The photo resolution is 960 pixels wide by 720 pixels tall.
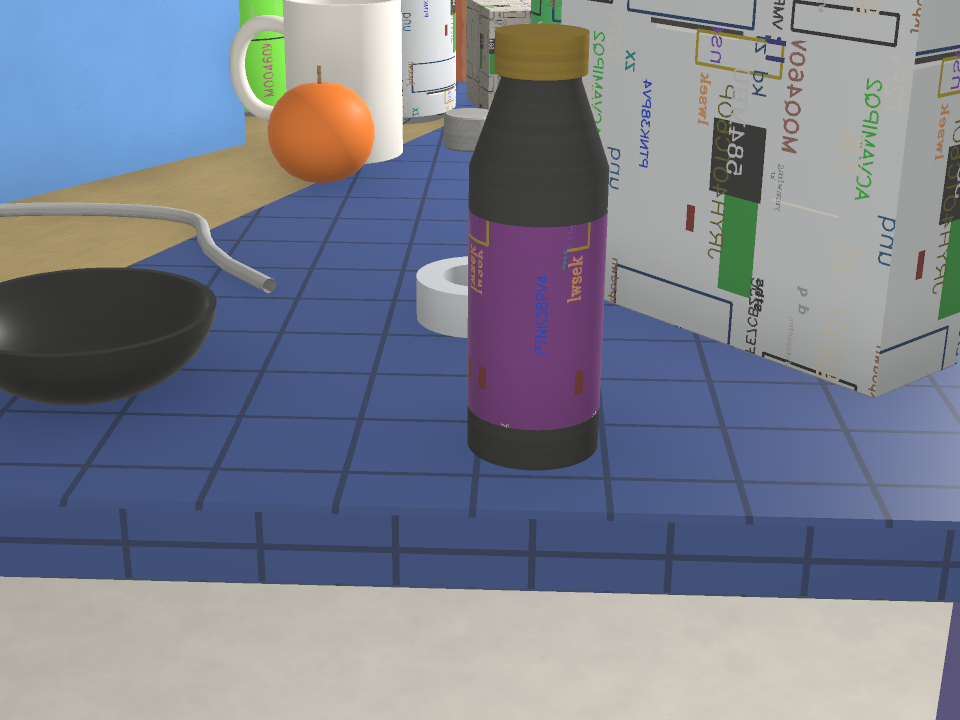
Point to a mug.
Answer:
[342, 55]

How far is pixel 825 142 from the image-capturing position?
1.735ft

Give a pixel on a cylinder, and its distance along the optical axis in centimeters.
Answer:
[463, 128], 90.5 centimeters

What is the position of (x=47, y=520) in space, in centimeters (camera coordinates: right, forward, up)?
(-14.0, 45.9, -5.2)

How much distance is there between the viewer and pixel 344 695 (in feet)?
5.559

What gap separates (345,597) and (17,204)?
1.214m

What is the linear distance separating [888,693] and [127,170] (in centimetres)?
122.2

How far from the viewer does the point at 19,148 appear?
78.5cm

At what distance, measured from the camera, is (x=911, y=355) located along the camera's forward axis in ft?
1.797

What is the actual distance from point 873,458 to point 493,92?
0.571 meters

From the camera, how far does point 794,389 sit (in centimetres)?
54.8

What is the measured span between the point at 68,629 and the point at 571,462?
1.486 metres

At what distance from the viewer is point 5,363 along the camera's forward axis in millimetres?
494

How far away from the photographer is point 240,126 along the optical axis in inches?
36.12

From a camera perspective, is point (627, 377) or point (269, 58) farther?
point (269, 58)

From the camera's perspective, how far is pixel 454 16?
98.5 centimetres

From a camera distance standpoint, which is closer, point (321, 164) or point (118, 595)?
point (321, 164)

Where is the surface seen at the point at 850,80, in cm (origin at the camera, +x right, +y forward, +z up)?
(13.4, 51.4, 10.1)

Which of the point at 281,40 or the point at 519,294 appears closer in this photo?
the point at 519,294
